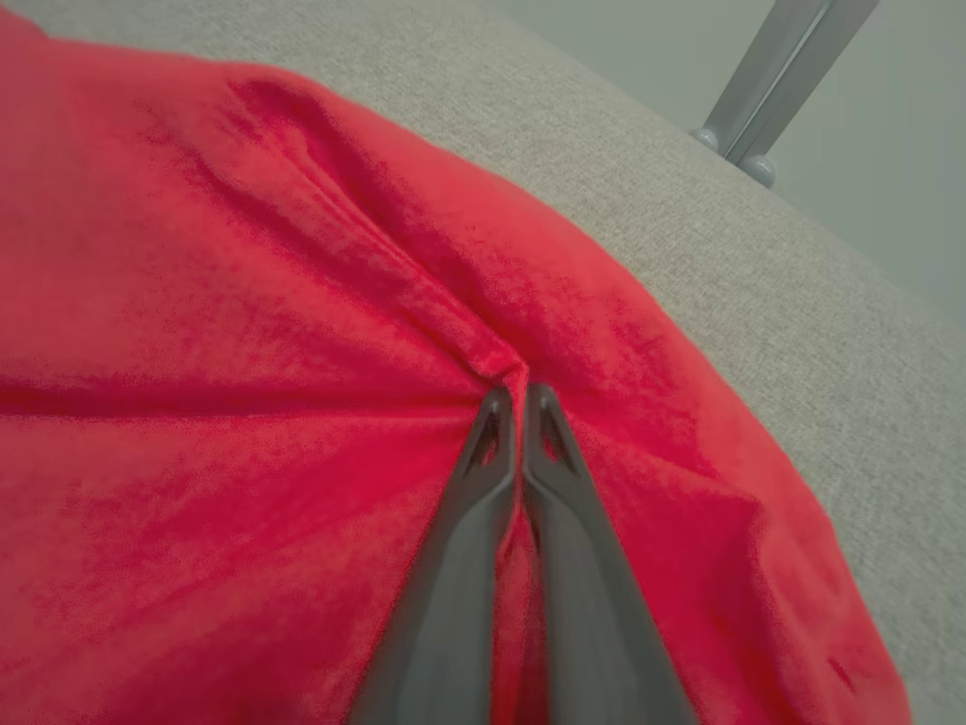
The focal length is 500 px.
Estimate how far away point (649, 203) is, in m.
0.195
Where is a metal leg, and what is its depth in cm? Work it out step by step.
Pixel: (777, 82)
Edge pixels: (747, 49), (814, 88)
Span in pixels = √((814 − 747)² + (88 − 49)²) = 78 px
Physical span ≈ 7.2 cm
Distance from the camera = focal length × physical span / span in pixels = 500 × 7.2 / 78 = 46.2 cm
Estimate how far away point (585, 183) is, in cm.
19.0
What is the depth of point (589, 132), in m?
0.218
